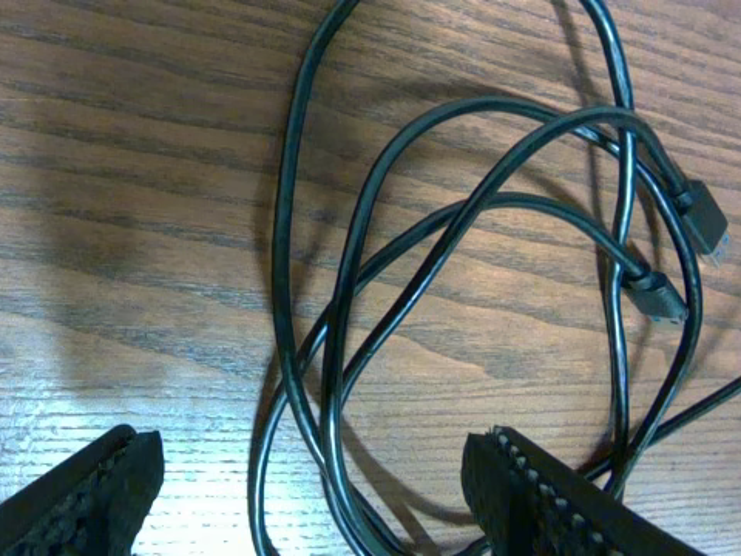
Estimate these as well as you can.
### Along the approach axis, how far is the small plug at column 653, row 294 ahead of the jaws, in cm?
8.3 cm ahead.

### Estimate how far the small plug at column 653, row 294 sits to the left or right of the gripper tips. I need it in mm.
Looks like 119 mm right.

